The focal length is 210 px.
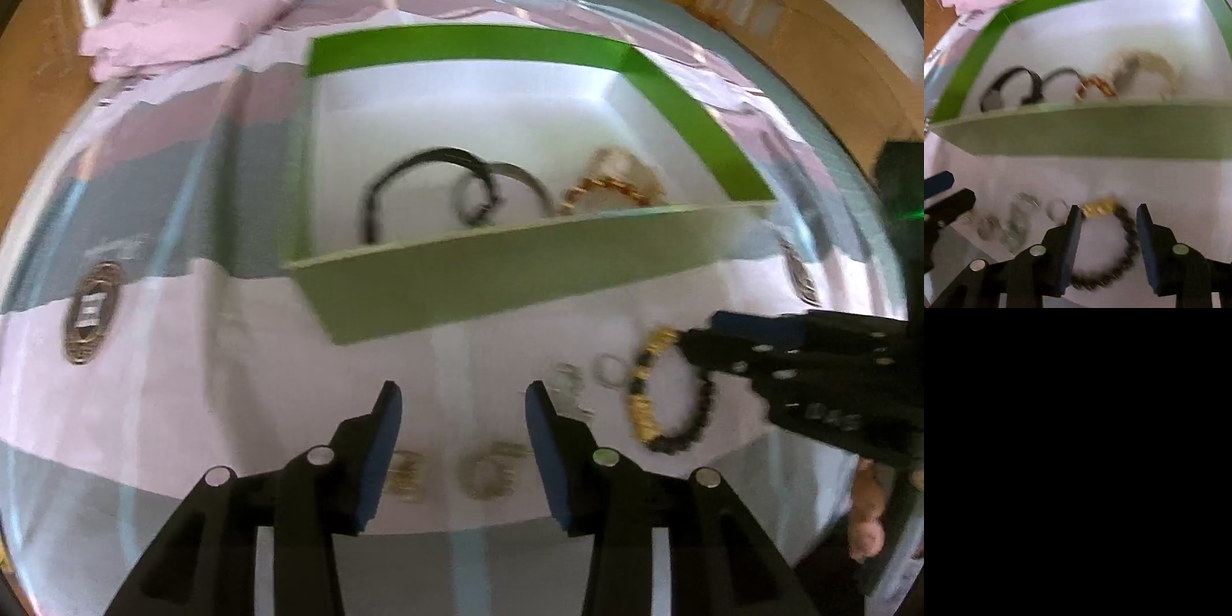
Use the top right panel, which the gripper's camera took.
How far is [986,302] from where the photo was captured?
0.178ft

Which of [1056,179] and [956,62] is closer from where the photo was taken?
[1056,179]

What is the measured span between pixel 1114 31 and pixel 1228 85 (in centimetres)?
15.3

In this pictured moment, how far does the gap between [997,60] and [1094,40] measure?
5.22 inches

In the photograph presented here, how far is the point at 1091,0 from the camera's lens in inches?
8.23

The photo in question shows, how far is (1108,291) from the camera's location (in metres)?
0.121

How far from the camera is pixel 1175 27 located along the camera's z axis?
0.622ft

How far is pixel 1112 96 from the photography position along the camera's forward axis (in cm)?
14.0

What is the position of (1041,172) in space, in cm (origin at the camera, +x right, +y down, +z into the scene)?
(-3.1, 1.6, 17.8)

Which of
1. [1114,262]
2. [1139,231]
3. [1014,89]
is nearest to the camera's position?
[1139,231]

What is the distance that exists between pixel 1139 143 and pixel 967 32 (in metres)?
0.578

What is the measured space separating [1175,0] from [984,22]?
19.48 inches

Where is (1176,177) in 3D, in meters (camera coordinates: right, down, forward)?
(0.068, 0.017, 0.134)

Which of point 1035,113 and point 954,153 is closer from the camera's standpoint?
point 1035,113

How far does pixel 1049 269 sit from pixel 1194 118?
3.61 inches

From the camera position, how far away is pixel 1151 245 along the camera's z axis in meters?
0.080

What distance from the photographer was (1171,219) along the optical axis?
12.5cm

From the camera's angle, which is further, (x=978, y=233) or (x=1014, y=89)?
(x=1014, y=89)

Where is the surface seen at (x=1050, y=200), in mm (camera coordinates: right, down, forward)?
(-23, 38, 165)

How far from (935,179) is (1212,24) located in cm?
30.1

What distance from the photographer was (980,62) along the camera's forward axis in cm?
22.6

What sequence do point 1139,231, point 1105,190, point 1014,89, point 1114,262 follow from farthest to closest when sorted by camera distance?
point 1014,89 > point 1105,190 > point 1114,262 > point 1139,231

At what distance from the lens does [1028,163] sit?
7.42 inches
